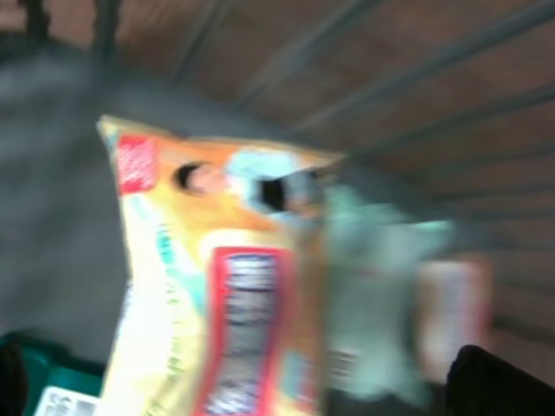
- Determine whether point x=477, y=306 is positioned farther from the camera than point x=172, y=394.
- Yes
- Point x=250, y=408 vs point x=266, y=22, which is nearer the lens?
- Point x=266, y=22
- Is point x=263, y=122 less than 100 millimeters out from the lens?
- No
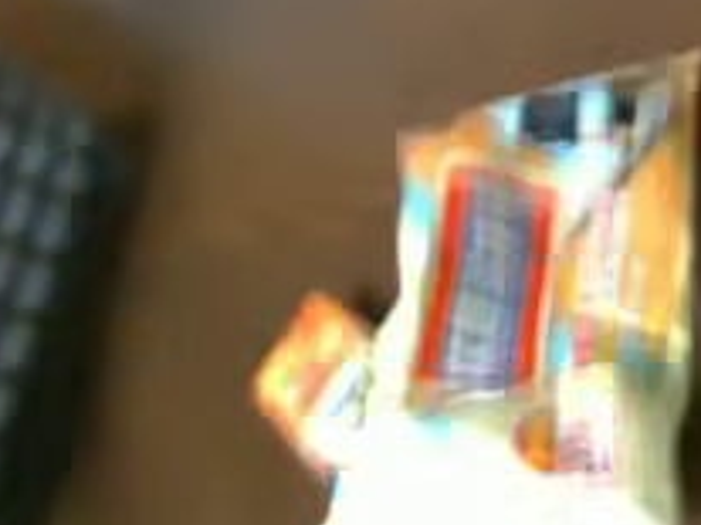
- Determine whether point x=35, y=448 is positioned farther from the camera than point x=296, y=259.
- Yes
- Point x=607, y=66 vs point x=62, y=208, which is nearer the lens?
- Point x=607, y=66
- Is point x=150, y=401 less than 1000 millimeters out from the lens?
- Yes
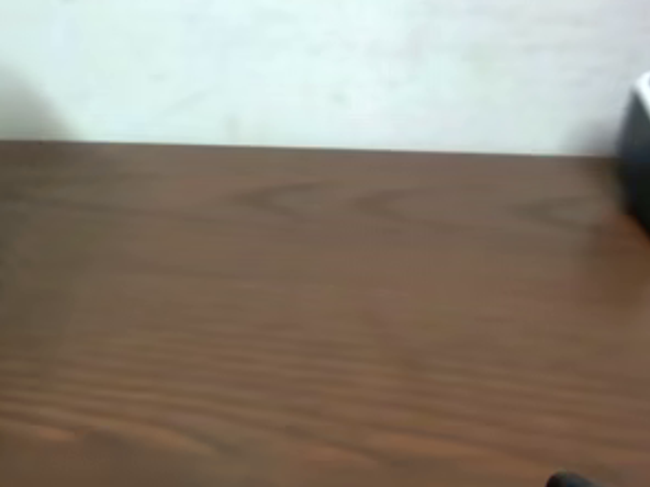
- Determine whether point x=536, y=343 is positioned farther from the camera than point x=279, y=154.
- No
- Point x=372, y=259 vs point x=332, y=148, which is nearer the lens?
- Point x=372, y=259
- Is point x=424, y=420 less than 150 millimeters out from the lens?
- No
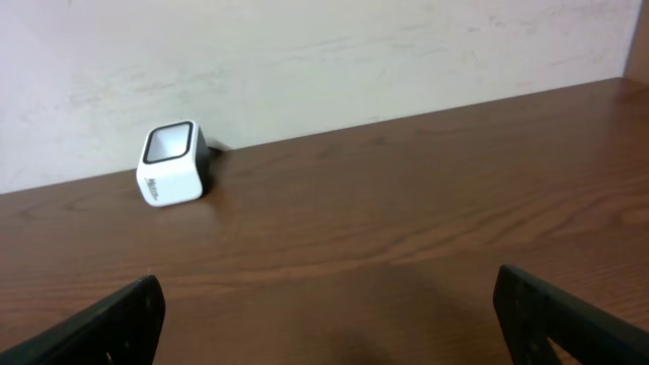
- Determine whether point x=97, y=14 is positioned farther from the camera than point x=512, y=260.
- Yes
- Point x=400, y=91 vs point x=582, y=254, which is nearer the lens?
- Point x=582, y=254
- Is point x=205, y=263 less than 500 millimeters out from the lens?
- Yes
